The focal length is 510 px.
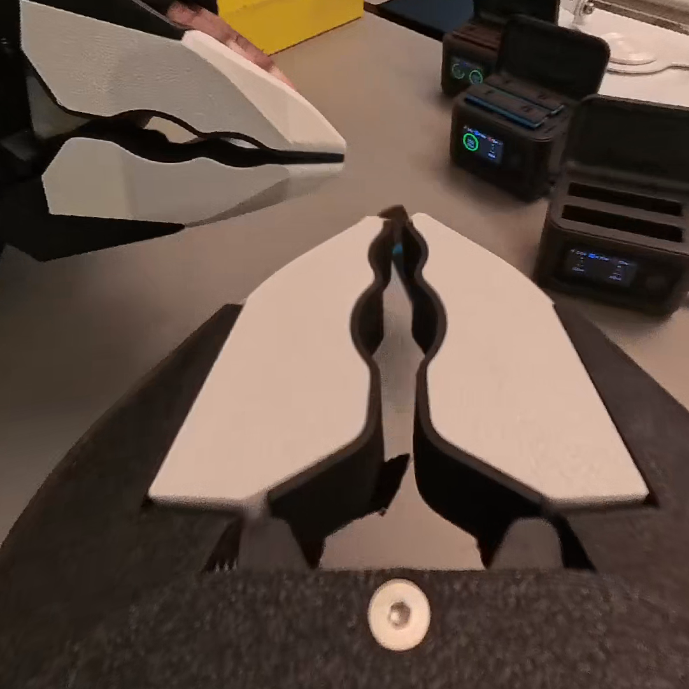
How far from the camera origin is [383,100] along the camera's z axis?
0.408 meters

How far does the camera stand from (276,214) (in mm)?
334

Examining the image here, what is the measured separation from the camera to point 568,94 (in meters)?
0.296

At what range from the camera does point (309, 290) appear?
100mm

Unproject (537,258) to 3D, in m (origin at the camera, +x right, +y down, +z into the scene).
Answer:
(0.105, -0.049, 0.261)

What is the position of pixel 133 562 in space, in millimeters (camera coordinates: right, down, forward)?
(-23, 23, 66)

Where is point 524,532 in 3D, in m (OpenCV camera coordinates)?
(0.021, 0.021, 0.062)

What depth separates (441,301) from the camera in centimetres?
9.5

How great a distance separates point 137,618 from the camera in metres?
0.057

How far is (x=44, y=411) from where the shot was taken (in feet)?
0.880

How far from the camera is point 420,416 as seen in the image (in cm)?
7.6

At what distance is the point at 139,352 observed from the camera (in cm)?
28.2
